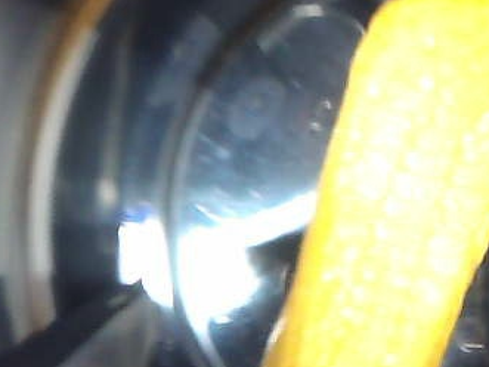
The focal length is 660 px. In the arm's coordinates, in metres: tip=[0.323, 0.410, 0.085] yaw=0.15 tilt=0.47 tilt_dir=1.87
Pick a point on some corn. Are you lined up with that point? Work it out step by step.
Corn: at (455, 68)
Going straight down, the gripper lands at: (327, 291)
Offset right in the image ~ 0.023 m
Offset up in the image ~ 0.038 m
Image right, in the arm's axes = (cos(yaw), sin(yaw)) = (cos(0.15), sin(0.15)) = (0.989, 0.149)
Image up, in the arm's axes = (-sin(yaw), cos(yaw)) = (-0.149, 0.989)
Move = offset right * image right + offset up * image up = 0.023 * (0.989, 0.149) + 0.038 * (-0.149, 0.989) = (0.017, 0.041) m
Target = tip + move = (0.323, 0.410) + (0.017, 0.041) = (0.340, 0.451) m
Length of the move = sqrt(0.017**2 + 0.041**2) = 0.044 m
Lined up (within 0.02 m)? 0.044 >= 0.02, so no
